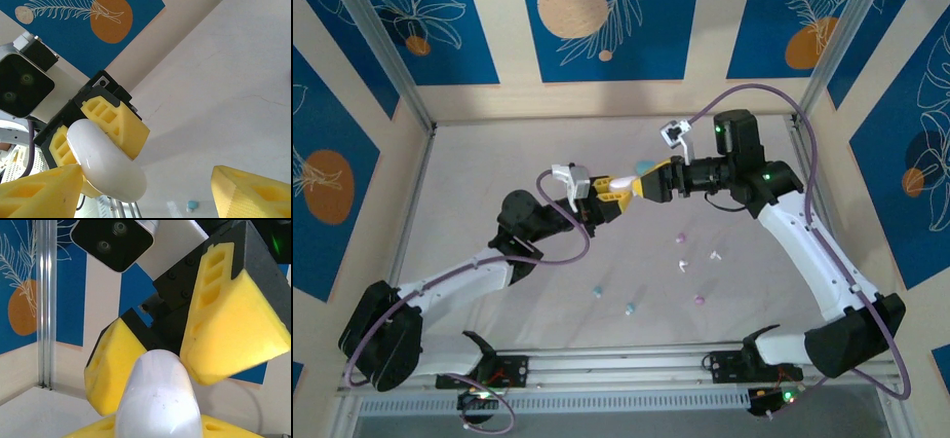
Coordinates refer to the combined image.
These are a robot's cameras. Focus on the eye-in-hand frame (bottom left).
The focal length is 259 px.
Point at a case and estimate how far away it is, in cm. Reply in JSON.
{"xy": [159, 418], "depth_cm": 5.4}
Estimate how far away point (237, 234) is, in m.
0.112
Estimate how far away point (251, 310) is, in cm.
8.8
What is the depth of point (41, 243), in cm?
73.1
